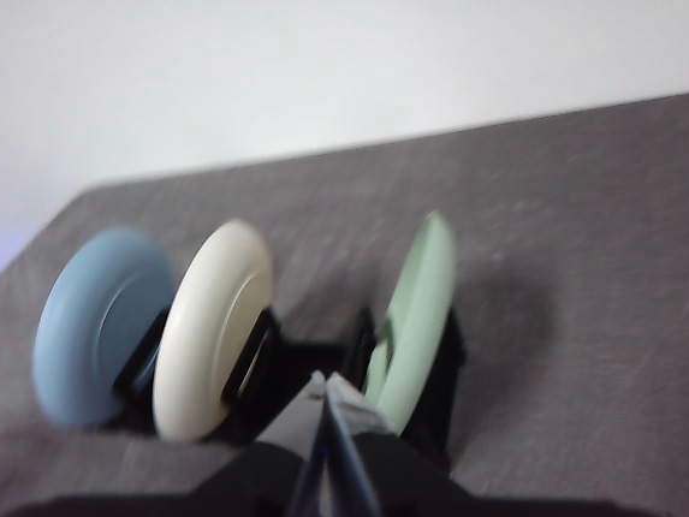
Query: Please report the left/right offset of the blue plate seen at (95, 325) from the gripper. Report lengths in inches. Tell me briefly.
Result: Best guess: 7.5 in left.
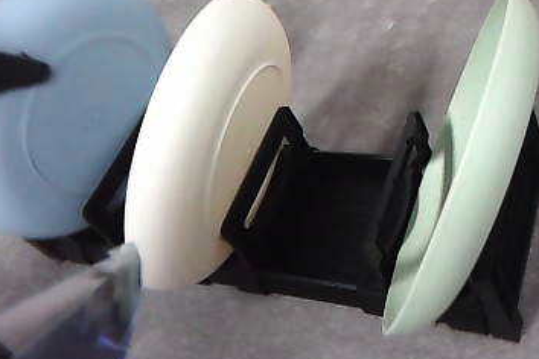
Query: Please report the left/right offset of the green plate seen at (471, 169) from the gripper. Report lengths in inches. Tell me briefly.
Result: Best guess: 1.6 in right.
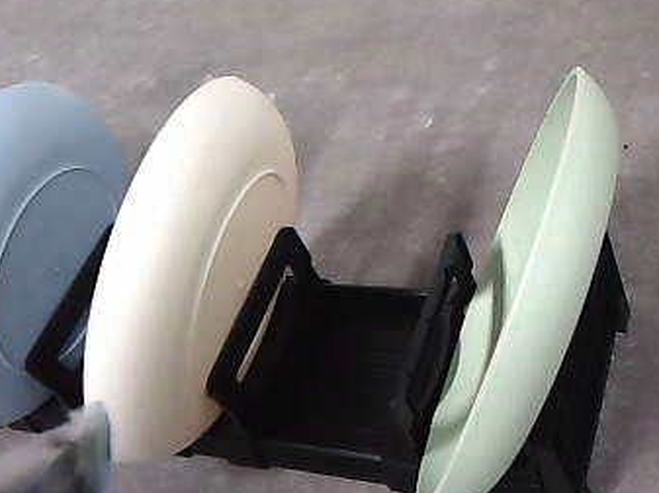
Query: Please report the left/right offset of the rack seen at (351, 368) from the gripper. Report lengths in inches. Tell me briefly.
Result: Best guess: 1.1 in left.
